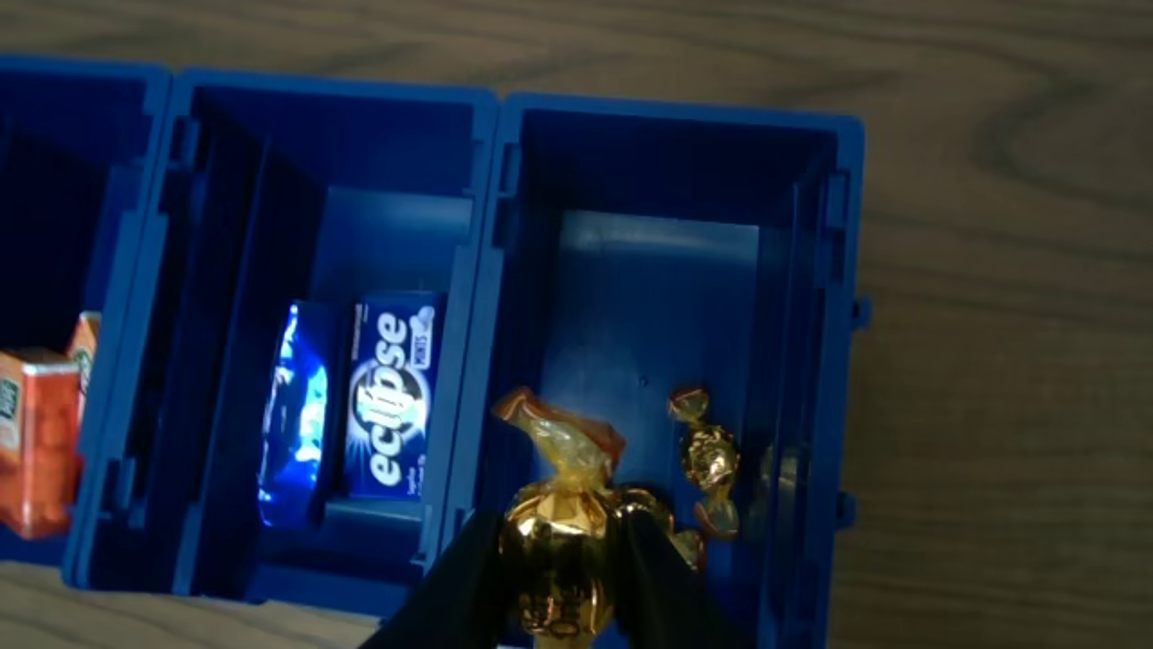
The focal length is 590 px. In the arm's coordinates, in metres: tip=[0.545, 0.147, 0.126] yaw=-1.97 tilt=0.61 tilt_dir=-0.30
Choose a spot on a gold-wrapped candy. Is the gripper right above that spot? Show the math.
Gold-wrapped candy: at (562, 511)
Going straight down, the gripper lands at: (575, 511)
Error right in the picture ≈ -0.001 m
Error up in the picture ≈ 0.003 m
Picture right, in the arm's axes = (cos(yaw), sin(yaw)) = (cos(-1.97), sin(-1.97)) = (-0.389, -0.921)
Picture up, in the arm's axes = (-sin(yaw), cos(yaw)) = (0.921, -0.389)
Move = error right × picture right + error up × picture up = -0.001 × (-0.389, -0.921) + 0.003 × (0.921, -0.389) = (0.003, 0.000) m
New position = tip + move = (0.545, 0.147) + (0.003, 0.000) = (0.548, 0.147) m
Length of the move = √(0.003² + 0.000²) = 0.003 m
Lined up (within 0.02 m)? 0.003 < 0.02, so yes
